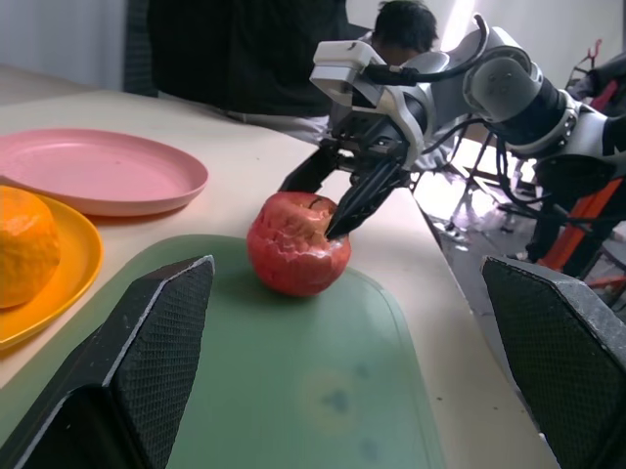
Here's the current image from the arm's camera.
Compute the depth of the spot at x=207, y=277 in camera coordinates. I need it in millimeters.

96

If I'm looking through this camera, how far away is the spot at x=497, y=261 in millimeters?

94

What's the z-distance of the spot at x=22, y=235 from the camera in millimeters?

200

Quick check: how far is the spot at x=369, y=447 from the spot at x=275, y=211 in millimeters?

155

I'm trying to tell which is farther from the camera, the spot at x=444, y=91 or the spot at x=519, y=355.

spot at x=444, y=91

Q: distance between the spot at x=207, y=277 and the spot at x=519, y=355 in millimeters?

74

